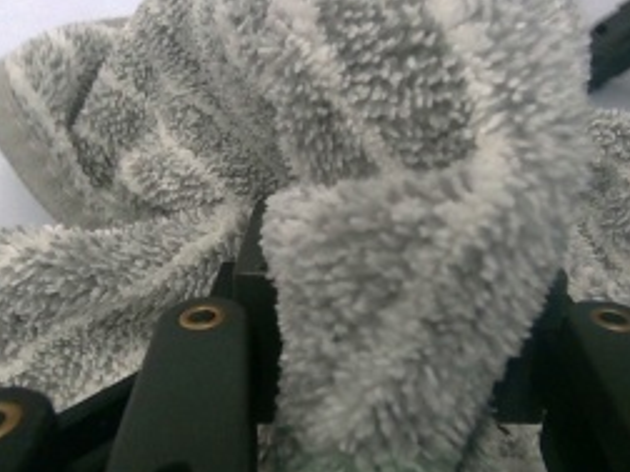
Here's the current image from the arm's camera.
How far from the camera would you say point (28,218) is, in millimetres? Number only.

125

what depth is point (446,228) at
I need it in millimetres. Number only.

69

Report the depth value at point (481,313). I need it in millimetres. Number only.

70

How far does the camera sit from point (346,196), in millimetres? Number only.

75

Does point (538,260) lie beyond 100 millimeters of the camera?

No

